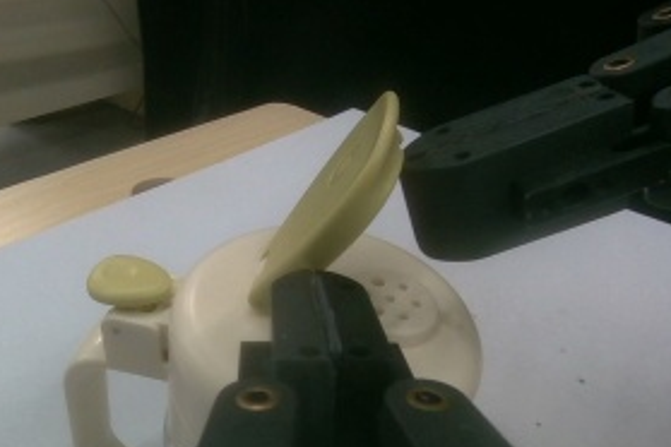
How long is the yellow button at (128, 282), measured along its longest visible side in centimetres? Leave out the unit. 2.2
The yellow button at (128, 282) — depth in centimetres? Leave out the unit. 13.7
